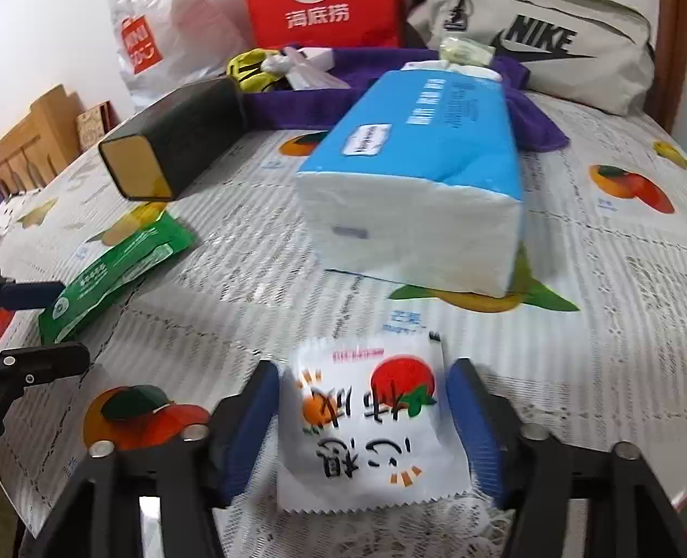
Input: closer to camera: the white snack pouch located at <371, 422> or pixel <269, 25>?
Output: It's the white snack pouch located at <371, 422>.
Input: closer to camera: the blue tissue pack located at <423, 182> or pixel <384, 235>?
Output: It's the blue tissue pack located at <423, 182>.
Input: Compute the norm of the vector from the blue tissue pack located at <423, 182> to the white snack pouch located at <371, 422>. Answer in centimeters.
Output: Estimated: 8 cm.
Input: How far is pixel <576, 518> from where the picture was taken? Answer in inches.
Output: It's 3 in away.
